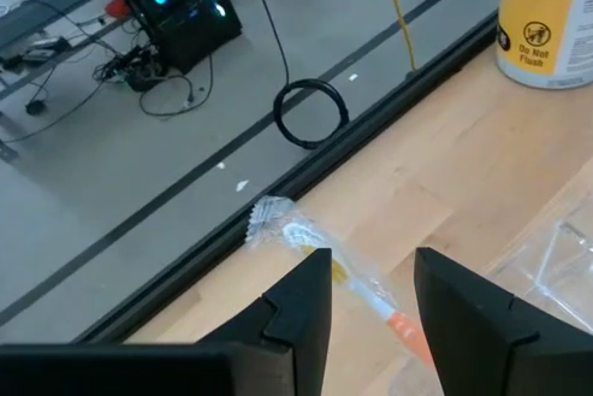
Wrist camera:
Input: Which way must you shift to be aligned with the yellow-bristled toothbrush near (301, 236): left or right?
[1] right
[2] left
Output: 2
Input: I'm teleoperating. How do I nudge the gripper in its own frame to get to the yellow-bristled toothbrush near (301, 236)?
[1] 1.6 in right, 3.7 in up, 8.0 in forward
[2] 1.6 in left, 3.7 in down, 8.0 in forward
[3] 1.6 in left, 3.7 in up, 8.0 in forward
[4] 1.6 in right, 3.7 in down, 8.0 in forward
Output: 2
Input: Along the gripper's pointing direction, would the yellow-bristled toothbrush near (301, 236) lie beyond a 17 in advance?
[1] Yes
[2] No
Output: 2
